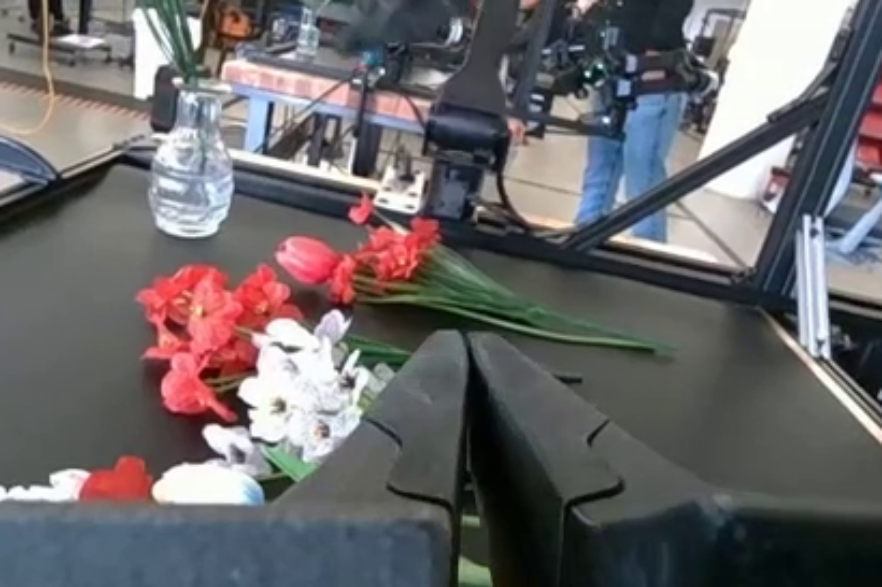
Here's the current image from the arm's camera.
Input: Hand placement for shoving the red bloom at pixel <190, 398> away from the gripper: right or left side of it, from the camera's view?
Options: left | right
Output: right
Input: Camera's-eye view: which sideways move, right or left, would carry the gripper clear of the red flower at pixel <123, 484>?
Options: right | left
Output: right
